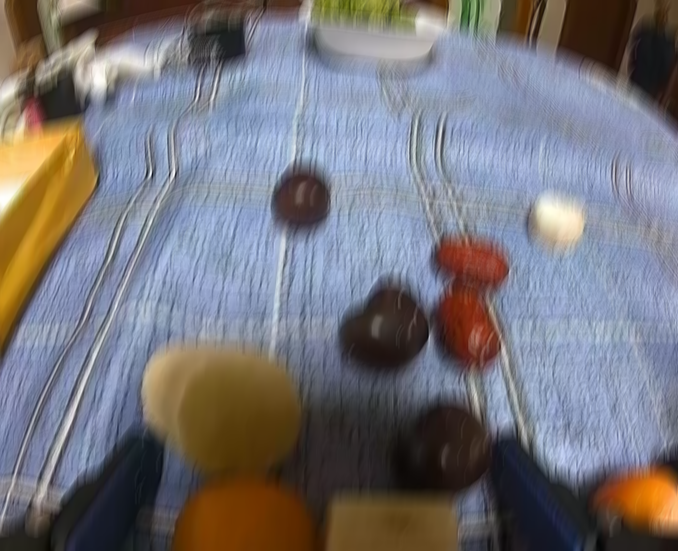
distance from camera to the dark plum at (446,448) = 8.6 centimeters
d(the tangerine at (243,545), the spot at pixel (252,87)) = 30.4 centimeters
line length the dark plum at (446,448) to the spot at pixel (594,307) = 11.1 centimeters
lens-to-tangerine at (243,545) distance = 6.1 centimeters
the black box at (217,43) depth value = 31.5 centimeters
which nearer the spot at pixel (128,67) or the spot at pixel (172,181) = the spot at pixel (172,181)
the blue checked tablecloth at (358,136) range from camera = 21.2 centimeters
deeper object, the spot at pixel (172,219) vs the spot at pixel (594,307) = the spot at pixel (172,219)
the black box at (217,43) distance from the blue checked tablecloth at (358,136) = 22.1 centimeters
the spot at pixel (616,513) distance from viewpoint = 5.6 centimeters
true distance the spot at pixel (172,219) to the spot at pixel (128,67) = 23.0 centimeters
